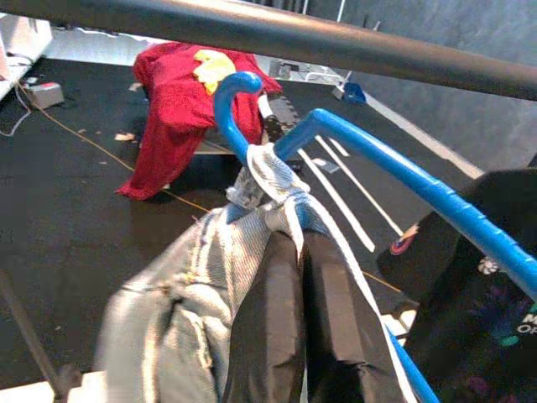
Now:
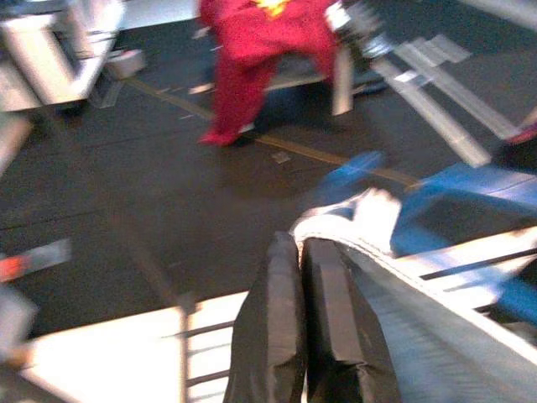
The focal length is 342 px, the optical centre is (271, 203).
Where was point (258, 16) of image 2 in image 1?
[197, 89]
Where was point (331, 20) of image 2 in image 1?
[261, 108]
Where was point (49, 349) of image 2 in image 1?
out of view
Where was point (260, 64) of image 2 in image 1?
[191, 132]
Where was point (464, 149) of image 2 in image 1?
[359, 236]
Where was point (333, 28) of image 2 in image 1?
[262, 115]
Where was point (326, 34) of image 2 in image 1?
[256, 119]
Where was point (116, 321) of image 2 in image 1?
out of view
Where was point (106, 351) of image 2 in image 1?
out of view
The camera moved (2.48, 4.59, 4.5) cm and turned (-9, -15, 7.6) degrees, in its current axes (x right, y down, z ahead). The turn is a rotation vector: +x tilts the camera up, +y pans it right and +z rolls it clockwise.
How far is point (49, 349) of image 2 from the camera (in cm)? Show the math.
Match in image 1: out of view, so can't triangulate
Depth ≈ 90.1 cm
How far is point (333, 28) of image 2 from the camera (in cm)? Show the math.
Match in image 1: (262, 115)
Lens distortion: small
With the camera's turn undone = (262, 115) rotated by (9, 15, -7.6) degrees = (339, 48)
Shift in y = 48 − 28 = 20 px
Pixels from centre = 48 − 203 = -155 px
Depth = (focal length × move down − pixels from centre × move ahead) / shift = (342 × 4.59 − (-155) × 4.5) / 20 = (1569.78 − (-697.5)) / 20 = 2267.28 / 20 = 113.4 cm
